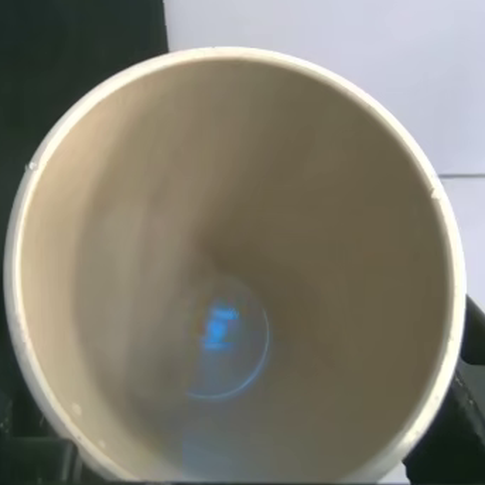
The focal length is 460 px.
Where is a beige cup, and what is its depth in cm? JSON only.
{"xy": [236, 272], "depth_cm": 14.1}
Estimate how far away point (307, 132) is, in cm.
9.3
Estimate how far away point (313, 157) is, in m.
0.097
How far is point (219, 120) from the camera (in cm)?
9.6
